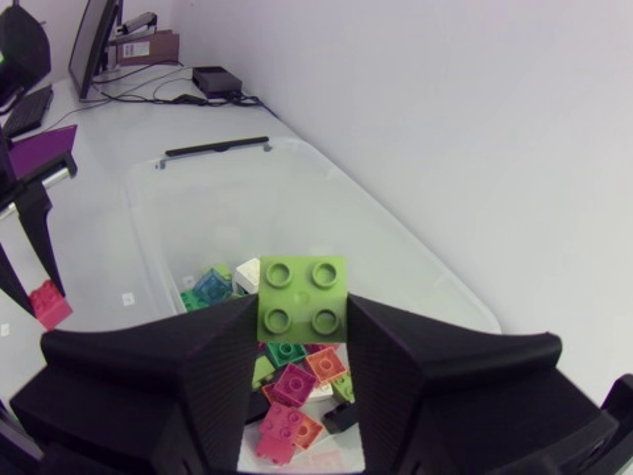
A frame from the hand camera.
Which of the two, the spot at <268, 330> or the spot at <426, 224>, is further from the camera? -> spot at <426, 224>
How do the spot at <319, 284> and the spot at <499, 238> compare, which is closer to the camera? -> spot at <319, 284>
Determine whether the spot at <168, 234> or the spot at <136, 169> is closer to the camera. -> spot at <136, 169>
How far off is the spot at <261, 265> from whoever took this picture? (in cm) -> 10.2
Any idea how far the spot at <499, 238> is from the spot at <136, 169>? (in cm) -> 47.9
